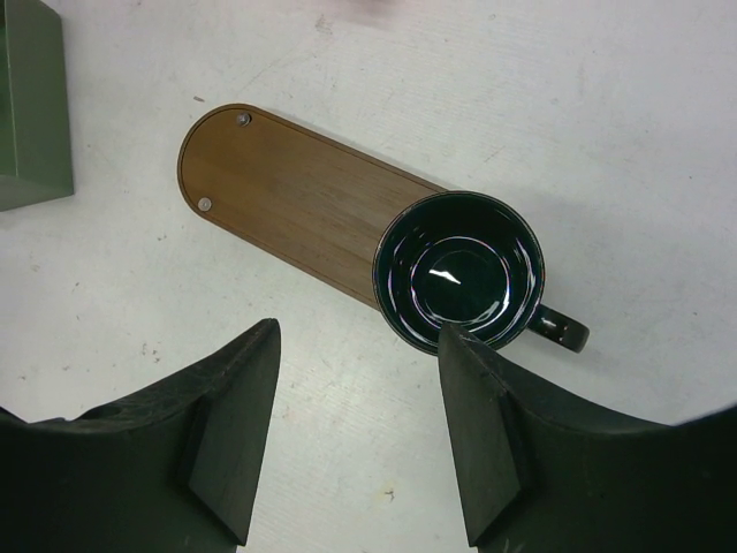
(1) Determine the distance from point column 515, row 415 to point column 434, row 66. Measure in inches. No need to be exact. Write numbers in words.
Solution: Fourteen inches.
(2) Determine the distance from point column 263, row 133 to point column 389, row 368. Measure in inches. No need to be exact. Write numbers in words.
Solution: Eight inches.
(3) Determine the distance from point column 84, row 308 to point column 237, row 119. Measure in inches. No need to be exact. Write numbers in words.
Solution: Nine inches.
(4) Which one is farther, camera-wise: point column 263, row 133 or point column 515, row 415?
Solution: Point column 263, row 133.
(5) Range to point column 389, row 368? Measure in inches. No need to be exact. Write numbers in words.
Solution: Fourteen inches.
